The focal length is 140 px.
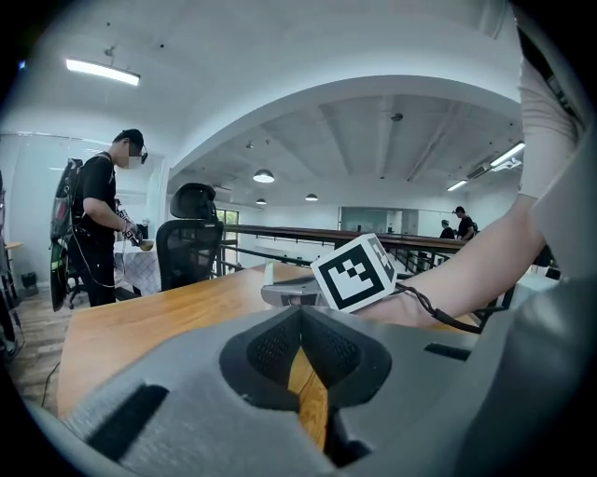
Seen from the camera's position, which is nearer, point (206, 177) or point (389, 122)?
point (389, 122)

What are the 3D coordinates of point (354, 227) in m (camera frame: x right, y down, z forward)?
(2.928, -0.536, 7.113)

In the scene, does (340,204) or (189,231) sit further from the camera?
(340,204)

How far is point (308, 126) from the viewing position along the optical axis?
3144mm

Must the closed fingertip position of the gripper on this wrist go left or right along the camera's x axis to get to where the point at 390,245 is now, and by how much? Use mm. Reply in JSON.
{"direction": "right", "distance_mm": 530}

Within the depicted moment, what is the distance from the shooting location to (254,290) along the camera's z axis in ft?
1.750

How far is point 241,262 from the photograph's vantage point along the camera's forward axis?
8396 mm

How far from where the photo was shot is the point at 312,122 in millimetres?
2982

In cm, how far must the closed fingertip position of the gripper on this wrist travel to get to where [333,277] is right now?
3.8

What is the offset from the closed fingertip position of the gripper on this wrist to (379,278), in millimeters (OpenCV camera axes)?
(64, -17, 5)

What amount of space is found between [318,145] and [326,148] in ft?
0.994

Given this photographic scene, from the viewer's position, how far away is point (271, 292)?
20.3cm

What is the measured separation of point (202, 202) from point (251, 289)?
0.531 metres

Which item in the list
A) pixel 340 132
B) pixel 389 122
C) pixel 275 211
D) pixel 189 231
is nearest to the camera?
pixel 189 231

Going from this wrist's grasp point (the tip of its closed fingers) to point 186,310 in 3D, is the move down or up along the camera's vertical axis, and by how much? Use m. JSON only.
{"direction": "down", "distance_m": 0.168}

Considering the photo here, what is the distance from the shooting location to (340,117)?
2731mm

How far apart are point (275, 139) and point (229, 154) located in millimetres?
1784

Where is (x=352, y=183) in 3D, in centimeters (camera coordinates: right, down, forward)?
(257.5, -264.1, 638.5)

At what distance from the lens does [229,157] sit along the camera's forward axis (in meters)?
4.408

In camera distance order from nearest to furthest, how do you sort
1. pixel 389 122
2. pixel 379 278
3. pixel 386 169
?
pixel 379 278 < pixel 389 122 < pixel 386 169

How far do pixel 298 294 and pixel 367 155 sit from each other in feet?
18.450

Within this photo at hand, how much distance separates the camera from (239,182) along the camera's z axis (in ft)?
19.907

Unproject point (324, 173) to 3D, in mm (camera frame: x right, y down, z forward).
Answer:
(1186, -3079, 6330)

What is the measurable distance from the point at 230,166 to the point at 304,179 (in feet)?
12.014

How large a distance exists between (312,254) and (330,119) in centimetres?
625.4

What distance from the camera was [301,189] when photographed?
24.216ft

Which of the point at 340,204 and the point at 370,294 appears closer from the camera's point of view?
the point at 370,294
